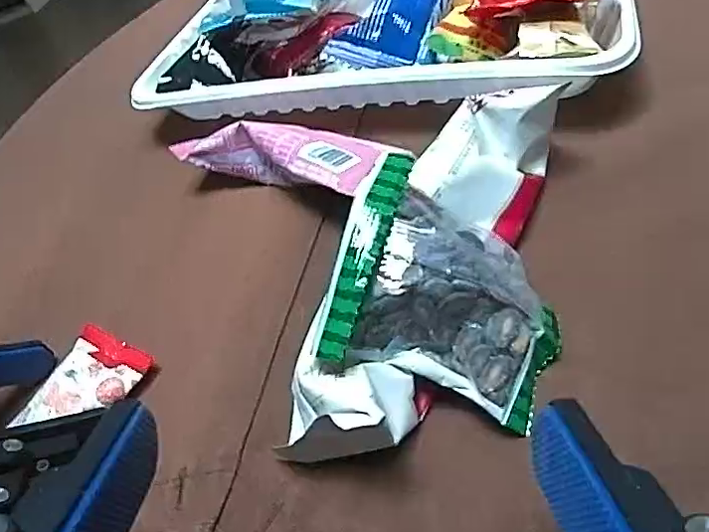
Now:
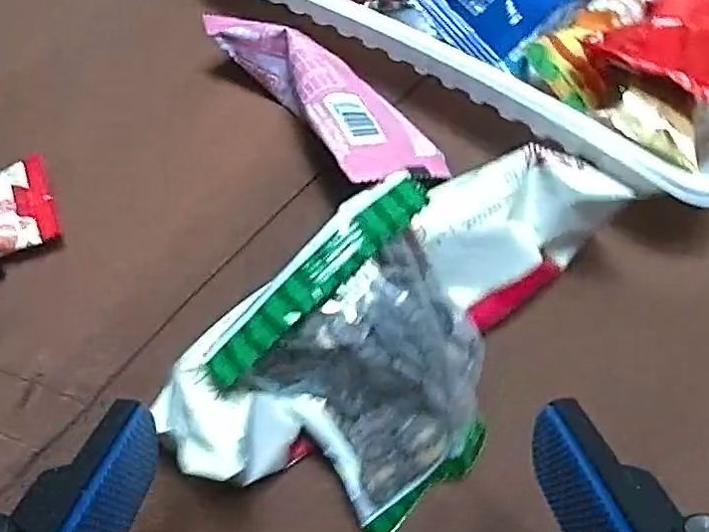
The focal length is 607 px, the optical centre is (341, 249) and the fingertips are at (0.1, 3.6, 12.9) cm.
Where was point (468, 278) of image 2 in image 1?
[477, 213]
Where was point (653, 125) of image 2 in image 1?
[552, 40]
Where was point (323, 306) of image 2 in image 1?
[379, 269]
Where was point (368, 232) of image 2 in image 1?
[382, 200]
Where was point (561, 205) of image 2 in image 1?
[514, 126]
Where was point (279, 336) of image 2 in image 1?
[360, 303]
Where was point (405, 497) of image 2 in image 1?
[522, 388]
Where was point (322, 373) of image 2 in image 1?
[405, 322]
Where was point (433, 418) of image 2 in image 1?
[506, 310]
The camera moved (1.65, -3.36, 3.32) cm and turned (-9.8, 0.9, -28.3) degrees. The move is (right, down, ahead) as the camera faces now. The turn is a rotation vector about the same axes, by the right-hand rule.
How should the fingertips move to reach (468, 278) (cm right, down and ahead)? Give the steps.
Same point in image 1: (477, 213)
Lens distortion: small
Corrected for the turn = (477, 213) rotated by (9.8, -0.9, 28.3) degrees = (495, 180)
Shift in y = 180 - 278 = -98 px
Pixels from centre = 180 - 249 = -69 px
Depth = (focal length × move down - pixels from centre × move ahead) / shift = (607 × (-3.36) - (-69) × 3.32) / (-98) = (-2039.52 - (-229.08)) / (-98) = -1810.44 / (-98) = 18.5 cm
Right of the camera = (x - centre x) × depth / focal length = (468 - 341) × 18.5 / 607 = 3.9 cm
Down from the camera = (y - centre y) × depth / focal length = (278 - 249) × 18.5 / 607 = 0.9 cm
Offset = (right, down, depth) - fingertips = (3.9, 0.9, 18.5) - (0.1, 3.6, 12.9) = (3.8, -2.7, 5.6) cm
Between the fingers? no
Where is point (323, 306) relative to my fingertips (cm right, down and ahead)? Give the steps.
Same point in image 1: (379, 269)
Lens distortion: small
Corrected for the turn = (379, 269) rotated by (9.8, -0.9, 28.3) degrees = (381, 182)
Shift in y = 182 - 306 = -124 px
Pixels from centre = 182 - 249 = -67 px
Depth = (focal length × move down - pixels from centre × move ahead) / shift = (607 × (-3.36) - (-67) × 3.32) / (-124) = (-2039.52 - (-222.44)) / (-124) = -1817.08 / (-124) = 14.7 cm
Right of the camera = (x - centre x) × depth / focal length = (323 - 341) × 14.7 / 607 = -0.4 cm
Down from the camera = (y - centre y) × depth / focal length = (306 - 249) × 14.7 / 607 = 1.4 cm
Offset = (right, down, depth) - fingertips = (-0.4, 1.4, 14.7) - (0.1, 3.6, 12.9) = (-0.5, -2.2, 1.8) cm
Between the fingers? no
